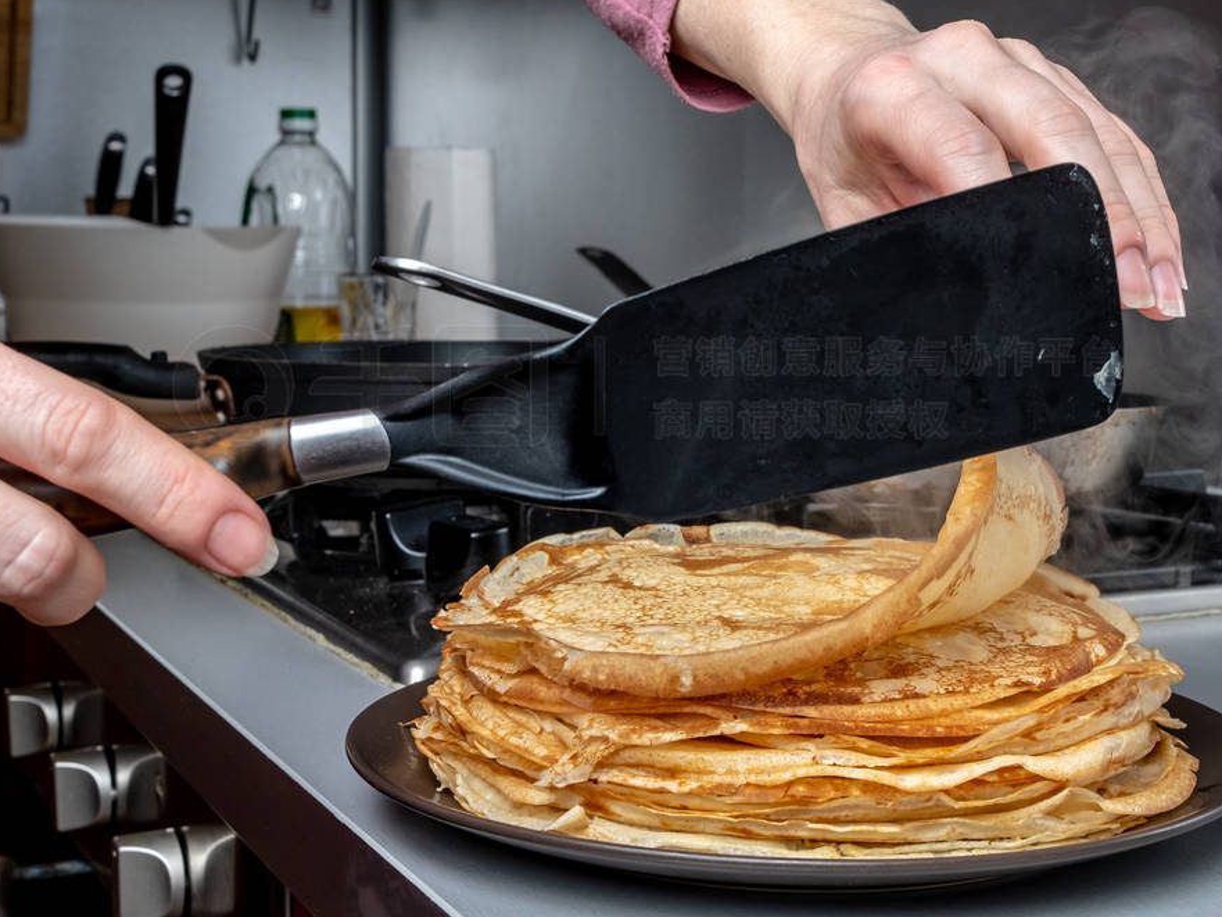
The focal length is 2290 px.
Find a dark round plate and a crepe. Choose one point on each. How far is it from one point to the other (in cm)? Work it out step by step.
Dark round plate: at (423, 795), depth ~ 71.9 cm
Crepe: at (816, 734), depth ~ 69.7 cm
Offset across the image ~ 12.4 cm
Depth offset = 71.9 - 69.7 = 2.2 cm
Distance = sqrt(offset across the image**2 + depth offset**2) = sqrt(12.4**2 + 2.2**2) = 12.6 cm
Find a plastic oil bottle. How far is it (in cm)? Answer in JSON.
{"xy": [318, 219], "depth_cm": 186.5}
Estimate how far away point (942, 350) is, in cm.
70.8
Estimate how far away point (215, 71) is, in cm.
206.1
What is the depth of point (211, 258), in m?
1.472
